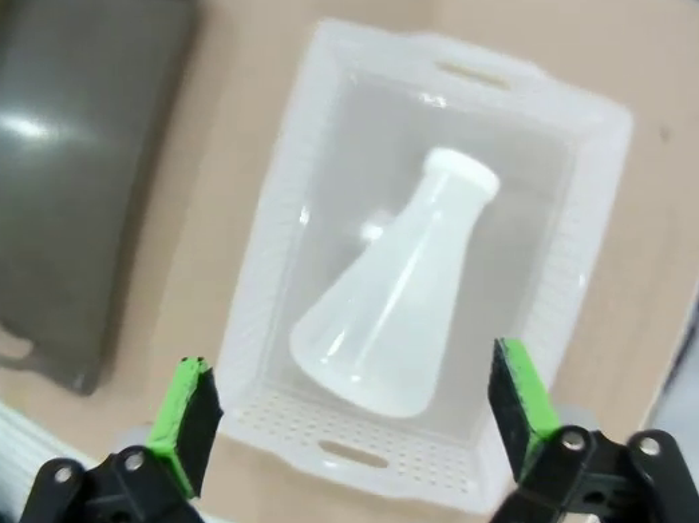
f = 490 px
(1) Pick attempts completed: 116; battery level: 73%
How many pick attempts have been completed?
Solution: 116 pick attempts have been completed.
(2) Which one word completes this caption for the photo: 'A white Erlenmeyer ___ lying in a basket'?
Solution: Flask
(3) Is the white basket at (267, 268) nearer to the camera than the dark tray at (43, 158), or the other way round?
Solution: the white basket
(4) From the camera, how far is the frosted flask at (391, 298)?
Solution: 11.9 inches
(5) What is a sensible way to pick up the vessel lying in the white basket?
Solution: Gently, by its narrow neck
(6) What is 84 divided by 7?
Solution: 84 divided by 7 is 12.
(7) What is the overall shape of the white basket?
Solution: Rectangular with rounded corners
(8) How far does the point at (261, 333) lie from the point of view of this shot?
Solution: 14.6 inches
